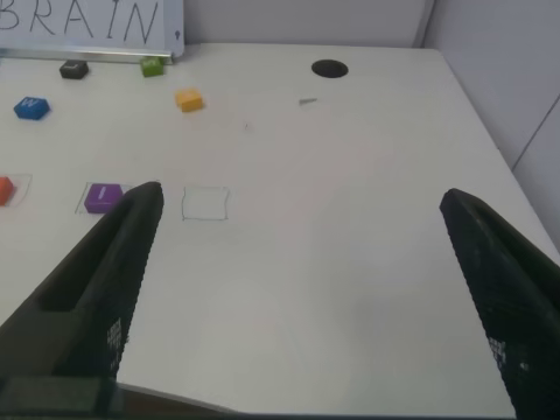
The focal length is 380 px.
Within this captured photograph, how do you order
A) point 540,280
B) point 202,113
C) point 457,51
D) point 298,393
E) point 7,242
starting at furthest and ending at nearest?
point 457,51, point 202,113, point 7,242, point 298,393, point 540,280

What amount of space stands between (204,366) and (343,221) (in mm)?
199

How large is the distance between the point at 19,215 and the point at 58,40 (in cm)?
35.3

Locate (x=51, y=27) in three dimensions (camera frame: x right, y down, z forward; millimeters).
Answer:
(-359, -288, 587)

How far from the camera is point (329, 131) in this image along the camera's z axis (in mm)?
505

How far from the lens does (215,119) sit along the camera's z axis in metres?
0.511

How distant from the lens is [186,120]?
0.508 m

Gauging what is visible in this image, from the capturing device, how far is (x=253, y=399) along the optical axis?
0.918 feet

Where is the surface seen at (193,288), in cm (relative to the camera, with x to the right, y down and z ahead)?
(-7.9, 7.1, 34.1)

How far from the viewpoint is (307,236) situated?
38.5 cm

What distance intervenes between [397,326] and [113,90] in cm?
49.3

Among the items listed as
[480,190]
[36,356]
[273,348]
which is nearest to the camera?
[36,356]

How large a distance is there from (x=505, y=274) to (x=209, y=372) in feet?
0.830

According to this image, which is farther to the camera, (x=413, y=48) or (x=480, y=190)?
(x=413, y=48)

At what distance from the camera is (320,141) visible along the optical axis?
488 millimetres

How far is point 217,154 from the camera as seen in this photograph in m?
0.465

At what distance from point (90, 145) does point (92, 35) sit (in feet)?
0.780

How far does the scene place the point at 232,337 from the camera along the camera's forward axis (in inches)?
12.25

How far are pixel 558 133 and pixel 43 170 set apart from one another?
57.9 centimetres

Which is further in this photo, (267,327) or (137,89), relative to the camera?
(137,89)

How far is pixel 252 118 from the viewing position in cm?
51.6

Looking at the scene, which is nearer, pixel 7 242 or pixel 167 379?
pixel 167 379

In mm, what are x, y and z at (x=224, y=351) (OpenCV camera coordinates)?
(-45, 114, 303)
